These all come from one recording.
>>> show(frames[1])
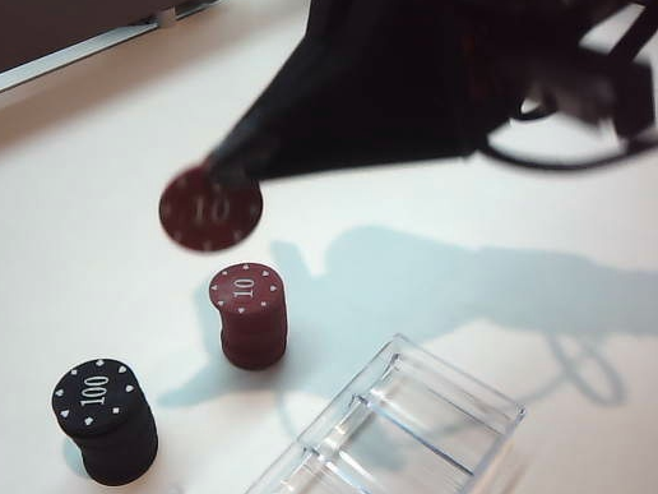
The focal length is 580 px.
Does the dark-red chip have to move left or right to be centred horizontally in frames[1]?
right
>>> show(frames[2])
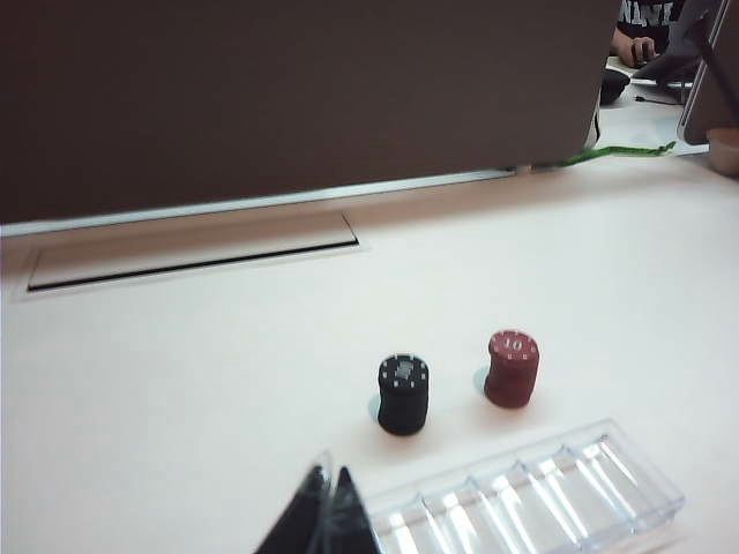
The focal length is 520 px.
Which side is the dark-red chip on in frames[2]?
right
